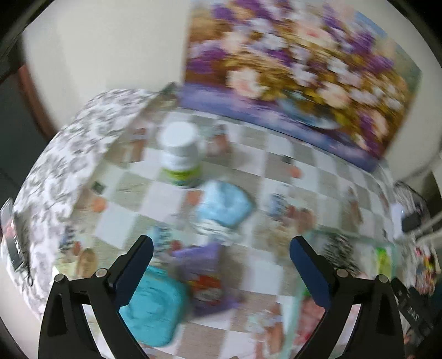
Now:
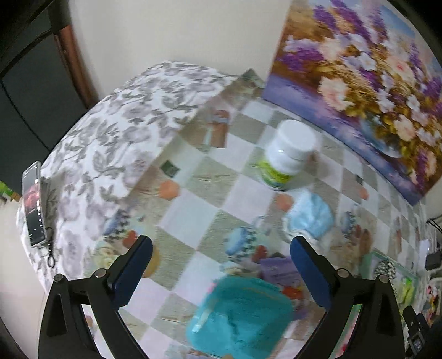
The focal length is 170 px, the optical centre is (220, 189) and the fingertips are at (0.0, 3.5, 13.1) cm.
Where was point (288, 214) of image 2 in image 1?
[197, 207]
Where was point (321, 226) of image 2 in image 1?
[235, 213]
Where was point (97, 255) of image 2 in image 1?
[57, 265]
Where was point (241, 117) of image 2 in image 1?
[158, 130]
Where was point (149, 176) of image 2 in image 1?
[84, 197]
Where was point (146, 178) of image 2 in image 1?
[81, 198]
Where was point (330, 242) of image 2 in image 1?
[254, 227]
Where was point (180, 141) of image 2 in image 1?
[105, 163]
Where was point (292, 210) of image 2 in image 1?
[201, 203]
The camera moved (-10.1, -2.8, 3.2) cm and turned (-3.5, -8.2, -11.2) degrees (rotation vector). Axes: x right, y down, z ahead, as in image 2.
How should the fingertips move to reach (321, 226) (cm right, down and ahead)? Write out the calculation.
Match in image 1: (235, 213)
Lens distortion: too large to triangulate
Depth: about 21.9 cm
Right of the camera: about 15.3 cm
Down from the camera: about 5.5 cm
From the fingertips = (right, down, depth) - fingertips = (15.3, 5.5, 21.9) - (0.0, 3.5, 13.1) = (15.3, 2.0, 8.8) cm
Between the fingers? no
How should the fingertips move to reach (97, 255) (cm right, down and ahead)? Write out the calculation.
Match in image 1: (57, 265)
Lens distortion: too large to triangulate
Depth: about 18.1 cm
Right of the camera: about -17.3 cm
Down from the camera: about 9.2 cm
From the fingertips = (right, down, depth) - fingertips = (-17.3, 9.2, 18.1) - (0.0, 3.5, 13.1) = (-17.3, 5.7, 5.0) cm
Between the fingers? no
